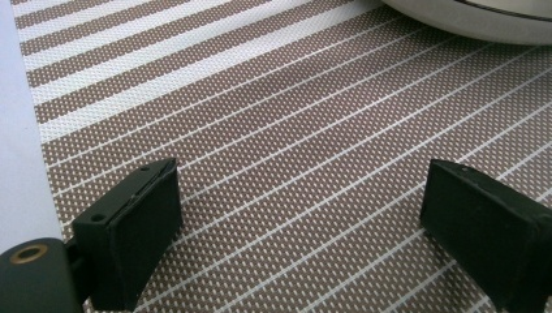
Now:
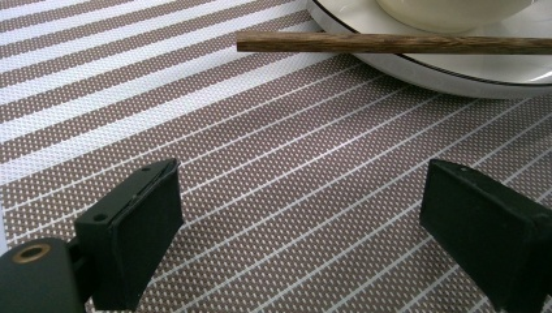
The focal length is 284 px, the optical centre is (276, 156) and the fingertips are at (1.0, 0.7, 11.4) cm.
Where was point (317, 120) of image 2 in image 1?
[346, 79]
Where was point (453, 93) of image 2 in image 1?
[504, 39]
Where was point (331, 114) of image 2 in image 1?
[361, 72]
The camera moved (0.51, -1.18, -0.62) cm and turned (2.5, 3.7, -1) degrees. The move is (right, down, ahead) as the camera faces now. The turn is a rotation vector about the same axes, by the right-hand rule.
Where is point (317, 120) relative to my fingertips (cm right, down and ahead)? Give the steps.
Same point in image 1: (346, 79)
Lens distortion: small
Corrected for the turn = (346, 79) rotated by (-2.5, -3.7, 1) degrees = (327, 94)
Parallax in y = 94 - 120 = -26 px
Pixels from centre = 94 - 156 = -62 px
Depth = (focal length × move down - pixels from centre × move ahead) / parallax = (284 × (-1.18) - (-62) × (-0.62)) / (-26) = (-335.12 - 38.44) / (-26) = -373.56 / (-26) = 14.4 cm
Right of the camera = (x - centre x) × depth / focal length = (317 - 276) × 14.4 / 284 = 2.1 cm
Down from the camera = (y - centre y) × depth / focal length = (120 - 156) × 14.4 / 284 = -1.8 cm
From the fingertips = (right, down, depth) - fingertips = (2.1, -1.8, 14.4) - (1.0, 0.7, 11.4) = (1.1, -2.5, 3.0) cm
Between the fingers? no
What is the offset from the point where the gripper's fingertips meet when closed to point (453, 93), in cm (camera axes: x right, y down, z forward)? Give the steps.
Same point in image 1: (504, 39)
Lens distortion: small
Corrected for the turn = (504, 39) rotated by (-2.5, -3.7, 1) degrees = (474, 62)
Parallax in y = 62 - 93 = -31 px
Pixels from centre = 62 - 156 = -94 px
Depth = (focal length × move down - pixels from centre × move ahead) / parallax = (284 × (-1.18) - (-94) × (-0.62)) / (-31) = (-335.12 - 58.28) / (-31) = -393.4 / (-31) = 12.7 cm
Right of the camera = (x - centre x) × depth / focal length = (453 - 276) × 12.7 / 284 = 7.9 cm
Down from the camera = (y - centre y) × depth / focal length = (93 - 156) × 12.7 / 284 = -2.8 cm
From the fingertips = (right, down, depth) - fingertips = (7.9, -2.8, 12.7) - (1.0, 0.7, 11.4) = (6.9, -3.5, 1.3) cm
Between the fingers? no
